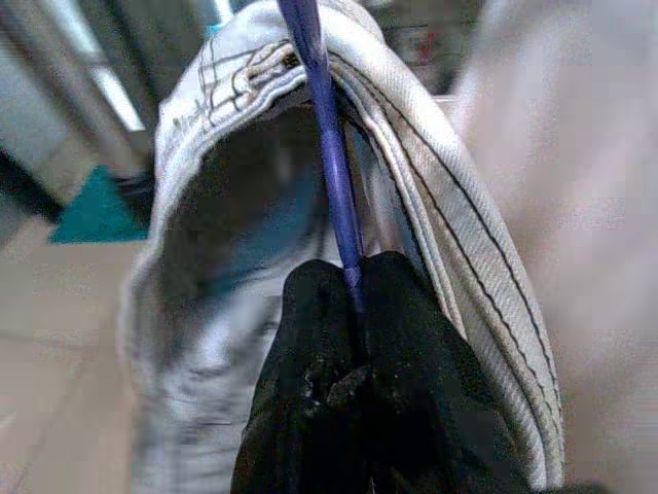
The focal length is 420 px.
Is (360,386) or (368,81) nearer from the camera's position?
(360,386)

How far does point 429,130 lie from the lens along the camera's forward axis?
87mm

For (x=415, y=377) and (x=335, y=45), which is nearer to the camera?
(x=415, y=377)

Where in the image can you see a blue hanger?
(326, 154)

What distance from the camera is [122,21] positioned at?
2.713 ft

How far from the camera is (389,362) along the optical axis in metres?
0.06

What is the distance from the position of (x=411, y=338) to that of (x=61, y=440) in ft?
3.65

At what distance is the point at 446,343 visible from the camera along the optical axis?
6.4 cm

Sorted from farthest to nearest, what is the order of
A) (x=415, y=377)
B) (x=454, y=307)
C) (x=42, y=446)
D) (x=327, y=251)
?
1. (x=42, y=446)
2. (x=327, y=251)
3. (x=454, y=307)
4. (x=415, y=377)

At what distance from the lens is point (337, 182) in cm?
9.3

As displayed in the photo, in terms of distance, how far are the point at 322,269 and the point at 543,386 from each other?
1.96 inches

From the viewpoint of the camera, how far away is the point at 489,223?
0.277ft

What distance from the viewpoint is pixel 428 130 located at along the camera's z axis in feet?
0.29

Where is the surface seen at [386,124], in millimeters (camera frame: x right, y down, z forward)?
(12, -25, 88)

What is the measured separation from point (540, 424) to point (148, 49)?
3.209 feet

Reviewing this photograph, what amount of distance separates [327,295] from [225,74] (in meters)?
0.07

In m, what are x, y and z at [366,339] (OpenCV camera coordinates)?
(0.006, 0.016, 0.070)

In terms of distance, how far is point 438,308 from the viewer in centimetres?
8.0
